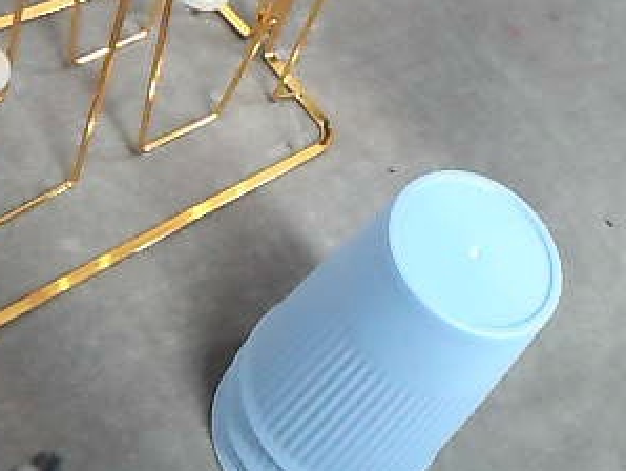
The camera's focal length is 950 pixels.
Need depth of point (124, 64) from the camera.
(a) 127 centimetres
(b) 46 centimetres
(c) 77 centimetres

b

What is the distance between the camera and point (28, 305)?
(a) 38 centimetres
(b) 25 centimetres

a

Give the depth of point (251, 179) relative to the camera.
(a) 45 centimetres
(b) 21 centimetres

a

